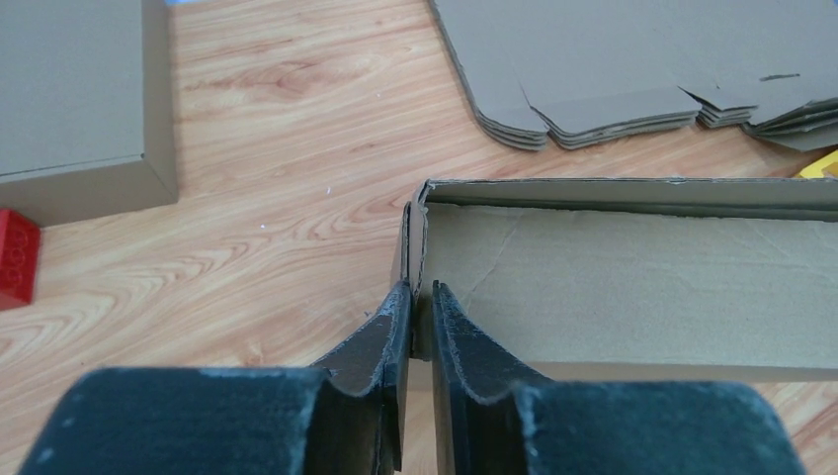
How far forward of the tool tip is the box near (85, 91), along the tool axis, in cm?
That'd be 21.1 centimetres.
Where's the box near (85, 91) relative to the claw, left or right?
Left, I think.
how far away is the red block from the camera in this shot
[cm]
31.1 centimetres.
